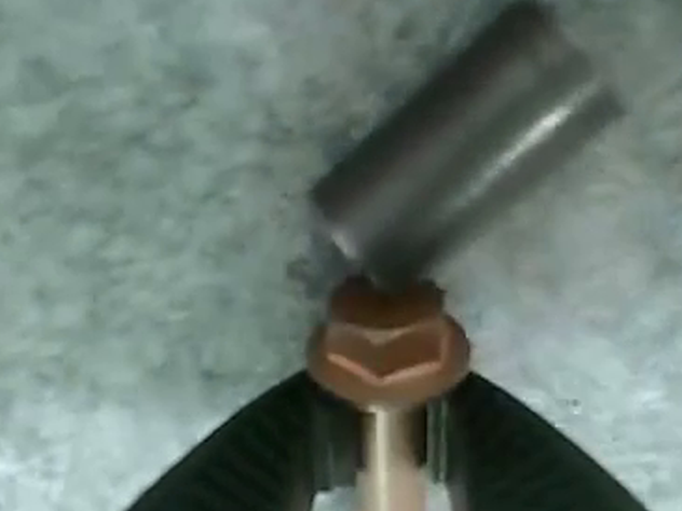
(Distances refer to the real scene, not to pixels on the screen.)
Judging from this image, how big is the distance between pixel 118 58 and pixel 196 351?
41 mm

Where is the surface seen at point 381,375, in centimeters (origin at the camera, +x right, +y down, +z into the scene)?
(0.5, 1.5, 10.2)

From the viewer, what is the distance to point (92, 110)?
0.104 m

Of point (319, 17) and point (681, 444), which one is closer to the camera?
point (319, 17)

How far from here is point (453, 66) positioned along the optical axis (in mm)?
97

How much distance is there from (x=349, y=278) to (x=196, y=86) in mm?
32

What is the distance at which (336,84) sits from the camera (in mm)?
104

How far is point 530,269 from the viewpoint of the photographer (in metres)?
0.117

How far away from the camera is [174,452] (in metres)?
0.127

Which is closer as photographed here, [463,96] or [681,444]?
[463,96]

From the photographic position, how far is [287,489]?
0.334 ft

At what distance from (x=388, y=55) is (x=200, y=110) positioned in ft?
0.079

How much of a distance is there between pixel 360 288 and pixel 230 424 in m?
0.024

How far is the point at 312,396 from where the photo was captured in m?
0.116

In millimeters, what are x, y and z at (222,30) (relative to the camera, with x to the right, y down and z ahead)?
(-14, -27, 101)

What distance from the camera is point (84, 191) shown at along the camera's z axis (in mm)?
109

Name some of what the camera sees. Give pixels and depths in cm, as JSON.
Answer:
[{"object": "bolt", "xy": [384, 355], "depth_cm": 10.2}]

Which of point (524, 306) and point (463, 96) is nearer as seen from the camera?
point (463, 96)
